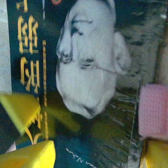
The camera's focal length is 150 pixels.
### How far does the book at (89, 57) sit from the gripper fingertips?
2.3 in

